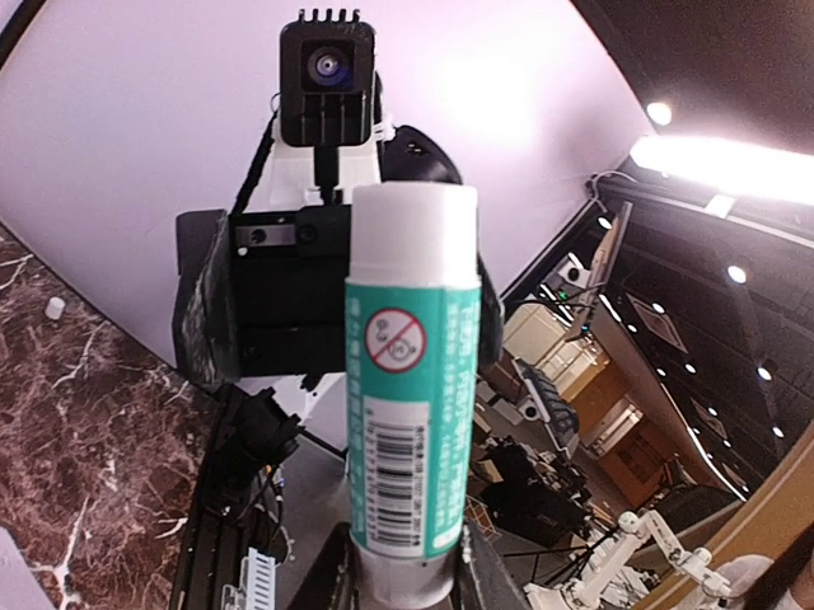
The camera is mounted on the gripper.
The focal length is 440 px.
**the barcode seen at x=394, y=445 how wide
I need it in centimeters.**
1.0 cm or so.

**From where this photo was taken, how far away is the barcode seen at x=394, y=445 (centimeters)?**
Around 7.2 cm.

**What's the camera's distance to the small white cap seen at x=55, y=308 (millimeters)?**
About 486 mm from the camera.

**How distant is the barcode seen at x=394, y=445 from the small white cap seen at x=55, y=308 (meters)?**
Looks like 0.634 m.

